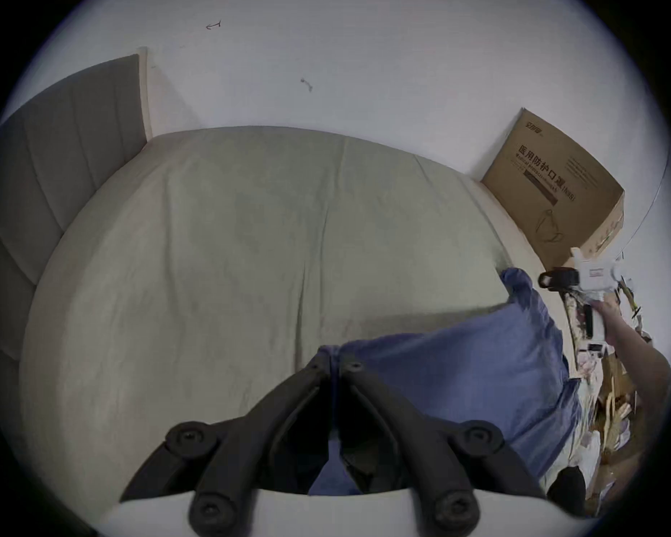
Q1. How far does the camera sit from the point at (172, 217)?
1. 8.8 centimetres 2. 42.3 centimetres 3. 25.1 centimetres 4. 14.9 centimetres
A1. 3.

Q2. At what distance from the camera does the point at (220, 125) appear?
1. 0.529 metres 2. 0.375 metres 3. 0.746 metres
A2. 1.

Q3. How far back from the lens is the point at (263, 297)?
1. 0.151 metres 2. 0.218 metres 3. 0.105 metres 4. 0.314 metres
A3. 2.

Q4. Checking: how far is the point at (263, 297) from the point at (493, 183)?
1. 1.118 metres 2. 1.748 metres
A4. 1.

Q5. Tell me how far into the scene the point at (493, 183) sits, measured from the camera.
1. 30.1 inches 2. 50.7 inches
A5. 1.

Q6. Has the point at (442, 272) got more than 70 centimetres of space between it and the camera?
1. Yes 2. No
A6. 2.

